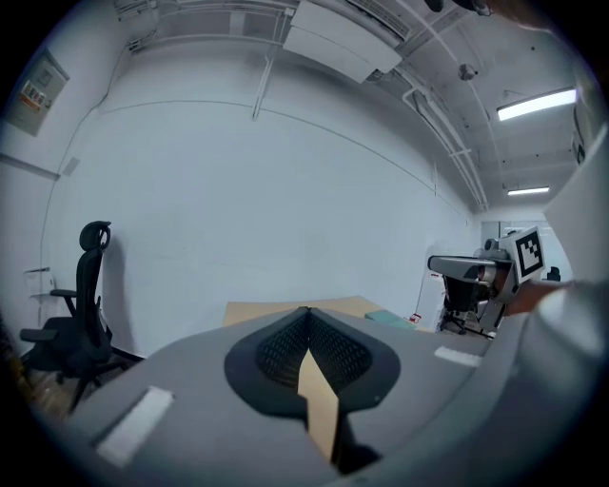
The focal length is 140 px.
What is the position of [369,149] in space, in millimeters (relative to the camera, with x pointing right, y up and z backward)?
(595, 853, -1150)

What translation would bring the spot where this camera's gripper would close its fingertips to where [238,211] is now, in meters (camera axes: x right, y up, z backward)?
(-0.408, 0.227, -0.687)

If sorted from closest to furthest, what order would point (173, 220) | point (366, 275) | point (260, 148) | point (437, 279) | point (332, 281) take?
point (173, 220) → point (260, 148) → point (332, 281) → point (366, 275) → point (437, 279)

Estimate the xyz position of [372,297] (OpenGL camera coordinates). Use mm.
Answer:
(612, -521, -1207)

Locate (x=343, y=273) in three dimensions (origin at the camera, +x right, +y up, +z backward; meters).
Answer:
(0.292, -0.251, -1.071)

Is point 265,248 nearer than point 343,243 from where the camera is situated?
Yes

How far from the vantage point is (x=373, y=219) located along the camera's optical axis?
1168mm

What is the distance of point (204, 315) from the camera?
734 mm

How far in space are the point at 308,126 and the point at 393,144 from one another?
104.7 centimetres

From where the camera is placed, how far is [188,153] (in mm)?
660

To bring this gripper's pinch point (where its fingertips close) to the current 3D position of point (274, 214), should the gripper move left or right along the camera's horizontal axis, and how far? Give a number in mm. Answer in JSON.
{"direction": "left", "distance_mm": 203}

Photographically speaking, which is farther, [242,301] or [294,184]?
[294,184]

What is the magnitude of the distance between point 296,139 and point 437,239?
2306 mm

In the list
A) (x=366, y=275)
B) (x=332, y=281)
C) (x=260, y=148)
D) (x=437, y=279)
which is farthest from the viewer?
(x=437, y=279)

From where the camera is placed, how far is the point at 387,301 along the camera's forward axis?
1302mm

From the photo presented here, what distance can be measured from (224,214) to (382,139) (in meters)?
1.63

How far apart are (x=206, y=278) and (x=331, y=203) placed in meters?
0.96

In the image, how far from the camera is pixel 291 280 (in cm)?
92.4

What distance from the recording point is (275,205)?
0.87 m

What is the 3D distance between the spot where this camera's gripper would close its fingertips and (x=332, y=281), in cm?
97.5

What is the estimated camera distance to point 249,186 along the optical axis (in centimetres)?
81.4

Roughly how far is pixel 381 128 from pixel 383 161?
1.423 feet

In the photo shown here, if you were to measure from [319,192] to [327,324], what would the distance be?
3.206 ft

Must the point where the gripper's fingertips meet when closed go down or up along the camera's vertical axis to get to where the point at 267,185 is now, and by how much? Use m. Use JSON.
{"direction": "up", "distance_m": 0.404}

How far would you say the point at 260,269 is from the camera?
2.795ft

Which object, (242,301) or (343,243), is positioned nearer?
(242,301)

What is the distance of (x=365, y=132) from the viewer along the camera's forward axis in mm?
1136
